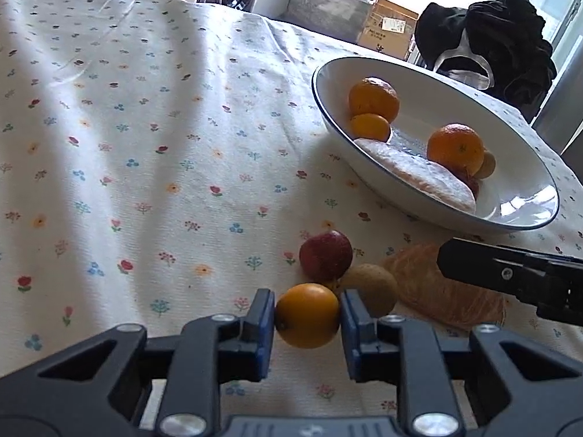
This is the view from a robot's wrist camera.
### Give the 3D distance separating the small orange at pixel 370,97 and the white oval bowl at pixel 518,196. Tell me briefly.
Straight line: 14.0 cm.

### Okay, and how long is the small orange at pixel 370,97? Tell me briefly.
4.0 cm or so.

